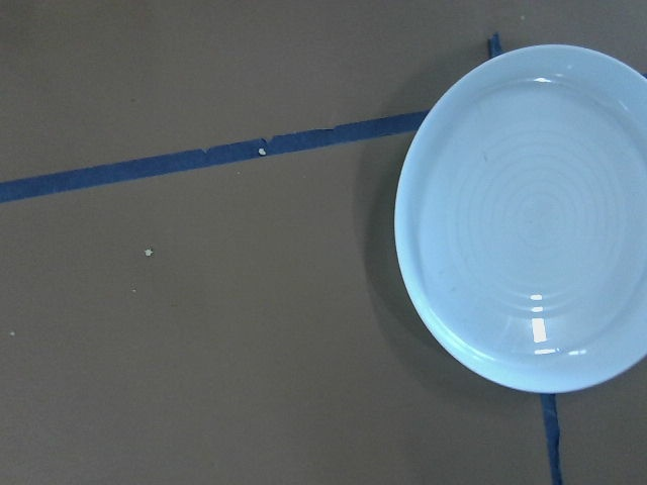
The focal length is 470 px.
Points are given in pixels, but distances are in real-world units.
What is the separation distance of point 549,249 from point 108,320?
0.239 m

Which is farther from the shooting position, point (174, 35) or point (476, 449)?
point (476, 449)

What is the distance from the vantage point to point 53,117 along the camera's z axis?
9.03 inches

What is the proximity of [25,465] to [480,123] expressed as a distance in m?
0.294

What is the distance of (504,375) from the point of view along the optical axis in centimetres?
25.7

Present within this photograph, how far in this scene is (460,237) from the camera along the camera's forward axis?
0.254m

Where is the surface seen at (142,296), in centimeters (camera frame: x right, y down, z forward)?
(-9.3, 2.6, 24.1)

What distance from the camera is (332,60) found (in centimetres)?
24.9

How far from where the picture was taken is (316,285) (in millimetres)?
255

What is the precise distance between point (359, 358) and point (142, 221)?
0.136 m

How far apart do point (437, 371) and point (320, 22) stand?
0.663ft

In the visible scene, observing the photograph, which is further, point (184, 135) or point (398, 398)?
point (398, 398)

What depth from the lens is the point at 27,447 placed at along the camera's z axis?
0.237 meters

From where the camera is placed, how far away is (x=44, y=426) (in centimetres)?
23.8

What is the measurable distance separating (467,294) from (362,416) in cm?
9.0

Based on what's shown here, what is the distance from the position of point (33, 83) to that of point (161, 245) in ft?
0.322

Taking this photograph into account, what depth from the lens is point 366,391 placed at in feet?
0.863

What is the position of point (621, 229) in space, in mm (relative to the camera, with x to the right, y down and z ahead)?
(167, -9, 264)

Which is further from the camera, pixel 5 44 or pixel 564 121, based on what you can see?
pixel 564 121

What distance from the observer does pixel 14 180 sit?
228mm

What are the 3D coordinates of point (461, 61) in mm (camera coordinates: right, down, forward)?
(76, -102, 261)
